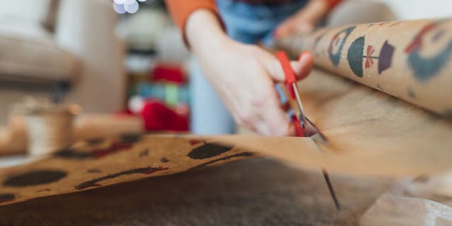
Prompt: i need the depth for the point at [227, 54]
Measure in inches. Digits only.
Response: 20.6

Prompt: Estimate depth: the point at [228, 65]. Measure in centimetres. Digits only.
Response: 52.3

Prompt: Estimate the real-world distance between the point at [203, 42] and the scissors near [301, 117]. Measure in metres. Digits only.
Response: 0.190

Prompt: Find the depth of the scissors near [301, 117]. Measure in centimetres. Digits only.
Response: 45.1

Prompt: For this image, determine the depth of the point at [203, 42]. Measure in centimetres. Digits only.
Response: 57.1

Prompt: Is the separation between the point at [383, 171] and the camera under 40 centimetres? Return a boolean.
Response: True

